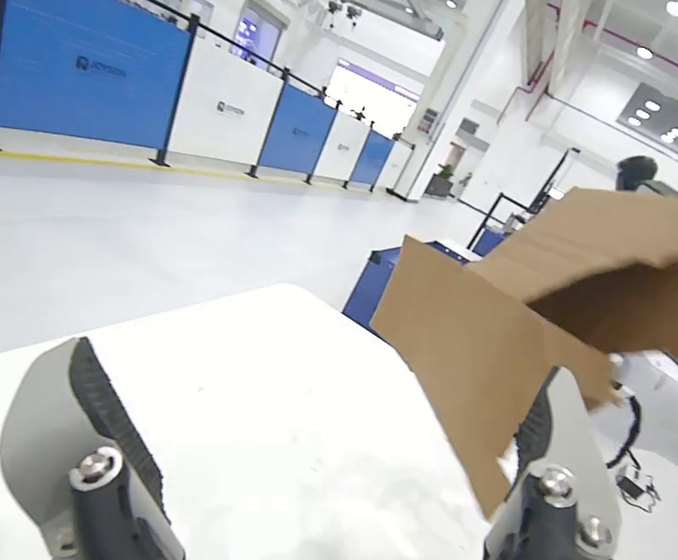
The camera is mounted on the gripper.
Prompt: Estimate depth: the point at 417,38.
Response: I'd estimate 665.0 cm.

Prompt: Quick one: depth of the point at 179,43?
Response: Depth: 328.6 cm.

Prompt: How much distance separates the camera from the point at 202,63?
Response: Roughly 351.8 cm.

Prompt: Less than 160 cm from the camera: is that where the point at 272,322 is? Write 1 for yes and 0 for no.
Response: 1

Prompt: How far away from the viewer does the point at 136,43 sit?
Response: That's 302.2 cm.

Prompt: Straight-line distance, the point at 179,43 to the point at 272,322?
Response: Straight line: 331.8 cm.

